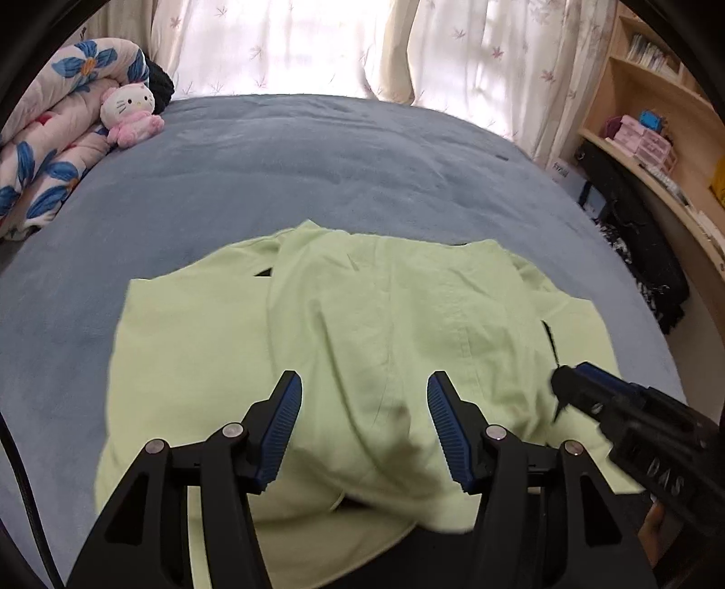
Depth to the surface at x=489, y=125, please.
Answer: 909mm
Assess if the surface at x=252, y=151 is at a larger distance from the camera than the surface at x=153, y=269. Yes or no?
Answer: Yes
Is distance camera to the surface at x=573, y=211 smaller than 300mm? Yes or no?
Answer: No
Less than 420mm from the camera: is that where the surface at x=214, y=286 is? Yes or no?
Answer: Yes
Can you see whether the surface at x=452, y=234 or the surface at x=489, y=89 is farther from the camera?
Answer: The surface at x=489, y=89
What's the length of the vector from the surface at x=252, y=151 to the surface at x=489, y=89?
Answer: 1031mm
